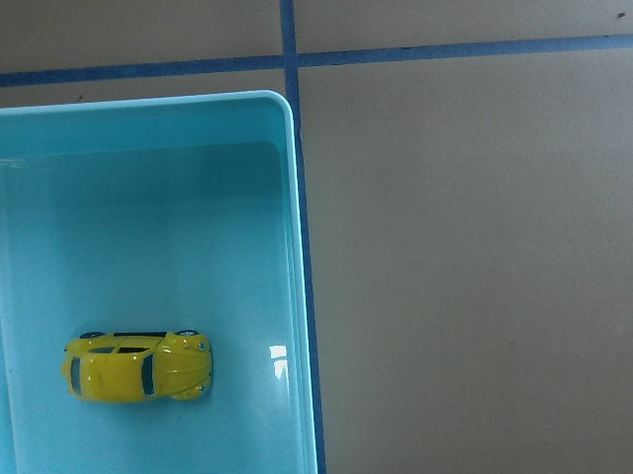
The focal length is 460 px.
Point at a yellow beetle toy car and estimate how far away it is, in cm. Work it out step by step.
Position in the image: (138, 366)
Edges: (61, 369), (212, 365)
Size in pixels = sqrt((212 - 61)^2 + (369 - 365)^2) = 151 px
Actual size ≈ 10.4 cm
Distance = focal length * actual size / size in pixels = 460 * 10.4 / 151 = 31.7 cm
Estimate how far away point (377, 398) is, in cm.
36.2
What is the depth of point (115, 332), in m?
0.351
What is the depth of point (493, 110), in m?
0.355
